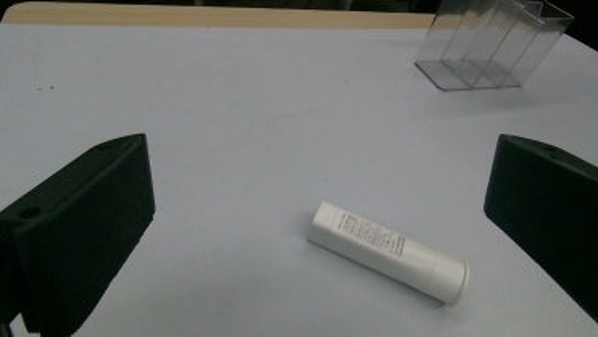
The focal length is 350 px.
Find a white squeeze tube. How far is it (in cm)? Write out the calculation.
Pixel: (360, 239)
Opposite edges: (314, 218), (463, 286)
Apparent size = √((463 − 314)² + (286 − 218)²) = 164 px
Real size ≈ 9.0 cm
Distance = focal length × real size / apparent size = 350 × 9.0 / 164 = 19.2 cm
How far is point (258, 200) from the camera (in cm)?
23.4
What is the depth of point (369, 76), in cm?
37.5
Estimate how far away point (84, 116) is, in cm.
26.2
